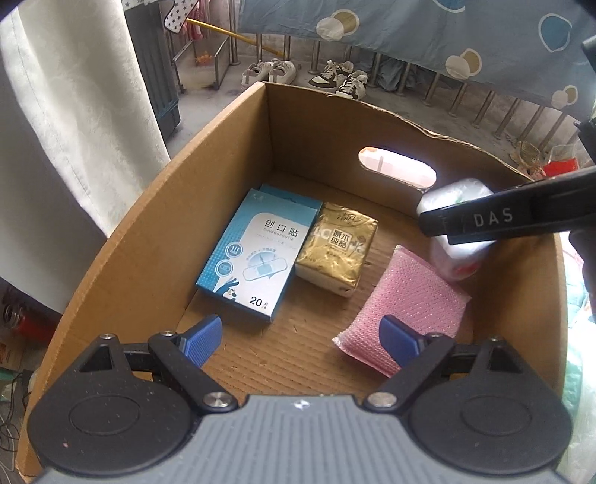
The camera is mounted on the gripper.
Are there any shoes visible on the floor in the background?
Yes, there are shoes on the floor in the background.
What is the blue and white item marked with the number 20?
A box of adhesive plasters
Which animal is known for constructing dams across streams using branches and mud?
The beaver
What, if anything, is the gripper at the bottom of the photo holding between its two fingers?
The gripper does not appear to be holding anything, as its two fingers are spread apart.
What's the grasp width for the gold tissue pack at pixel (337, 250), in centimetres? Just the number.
5.4
